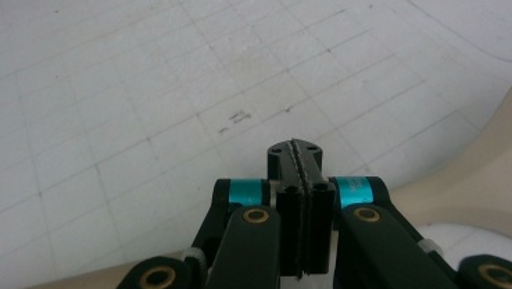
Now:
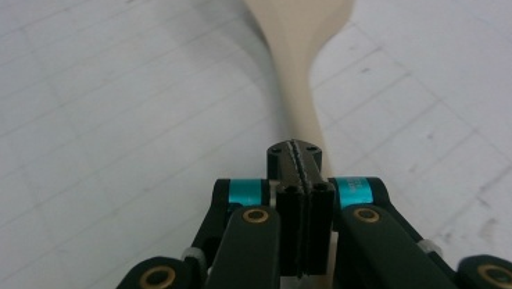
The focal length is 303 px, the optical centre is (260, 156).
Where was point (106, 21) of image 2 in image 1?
[193, 161]
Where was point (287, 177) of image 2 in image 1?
on the gripper
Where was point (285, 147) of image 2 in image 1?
on the gripper
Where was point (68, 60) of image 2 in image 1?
[147, 222]
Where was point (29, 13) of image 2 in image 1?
[105, 144]
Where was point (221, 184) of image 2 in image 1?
on the gripper
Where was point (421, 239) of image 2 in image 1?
on the gripper
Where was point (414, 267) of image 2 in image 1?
on the gripper
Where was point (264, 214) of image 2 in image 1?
on the gripper
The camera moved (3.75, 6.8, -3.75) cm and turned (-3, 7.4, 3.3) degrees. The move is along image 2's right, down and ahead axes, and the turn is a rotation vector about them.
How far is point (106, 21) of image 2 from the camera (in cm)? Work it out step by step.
In image 1: (193, 161)
Lens distortion: small
Without the rotation = (193, 161) rotated by (3, -7.4, -3.3) degrees = (150, 150)
Shift in y = 150 − 21 = 129 px
Pixels from centre = 150 − 156 = -6 px
Depth = (focal length × move down − pixels from centre × move ahead) / shift = (303 × 6.8 − (-6) × (-3.75)) / 129 = (2060.4 − 22.5) / 129 = 2037.9 / 129 = 15.8 cm
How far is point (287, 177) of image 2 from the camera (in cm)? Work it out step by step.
In image 1: it moves with the camera, so can't triangulate
Depth by eye ≈ 8.0 cm
